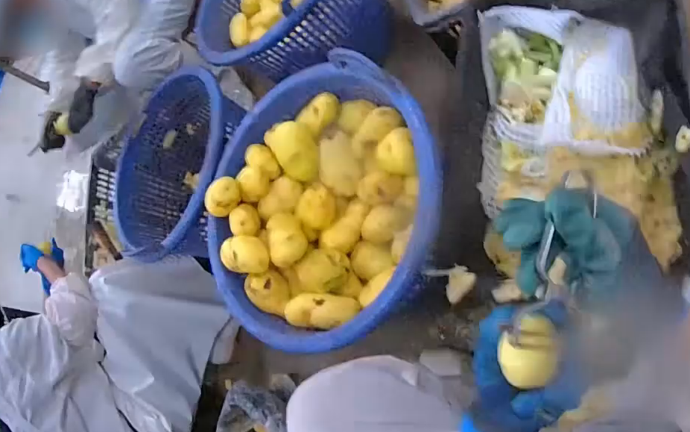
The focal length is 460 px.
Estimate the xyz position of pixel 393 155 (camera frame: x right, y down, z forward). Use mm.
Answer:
(72, -89, 673)

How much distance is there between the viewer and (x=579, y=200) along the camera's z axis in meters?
0.267

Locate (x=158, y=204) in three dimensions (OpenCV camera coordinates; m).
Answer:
(-0.527, -0.021, 1.210)

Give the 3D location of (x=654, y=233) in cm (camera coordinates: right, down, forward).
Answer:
(45.9, 3.5, 57.9)

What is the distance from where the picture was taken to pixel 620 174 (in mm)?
587

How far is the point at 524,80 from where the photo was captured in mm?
658

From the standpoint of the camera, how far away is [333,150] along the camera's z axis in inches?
30.93

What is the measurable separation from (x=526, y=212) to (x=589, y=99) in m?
0.392

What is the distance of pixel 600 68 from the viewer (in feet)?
1.824

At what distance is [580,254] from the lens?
0.856 ft

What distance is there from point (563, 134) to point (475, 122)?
14.7cm

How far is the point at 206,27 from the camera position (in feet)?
3.426

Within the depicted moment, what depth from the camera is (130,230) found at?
120.0 centimetres

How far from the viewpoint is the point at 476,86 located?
68.7cm
